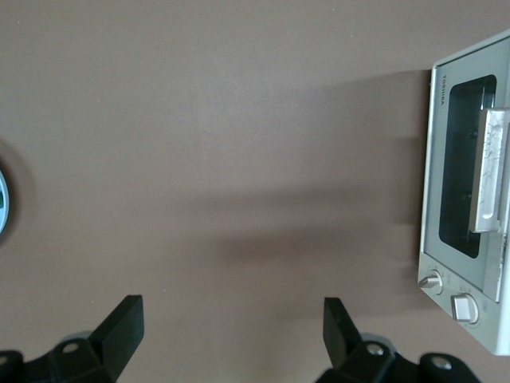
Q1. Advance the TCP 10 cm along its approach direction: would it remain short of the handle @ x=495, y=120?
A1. yes

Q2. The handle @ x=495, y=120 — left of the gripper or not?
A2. no

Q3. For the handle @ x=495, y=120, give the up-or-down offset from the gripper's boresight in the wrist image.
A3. up by 11 cm

